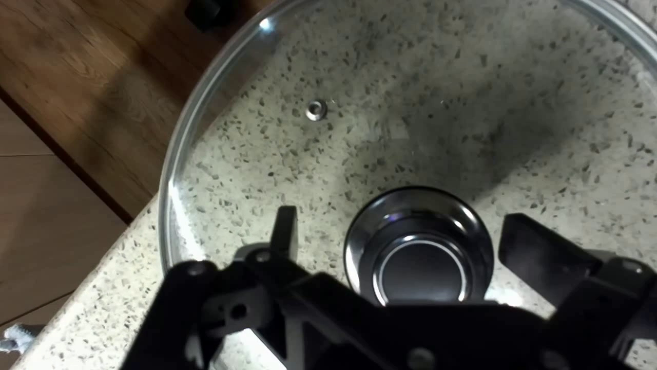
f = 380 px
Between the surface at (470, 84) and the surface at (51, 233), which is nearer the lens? The surface at (470, 84).
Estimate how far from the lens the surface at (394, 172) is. Around 7 inches.
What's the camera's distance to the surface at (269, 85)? Around 8 inches.
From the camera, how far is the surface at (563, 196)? Around 7 inches.
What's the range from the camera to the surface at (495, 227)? Around 7 inches.
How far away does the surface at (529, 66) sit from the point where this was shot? Around 7 inches.
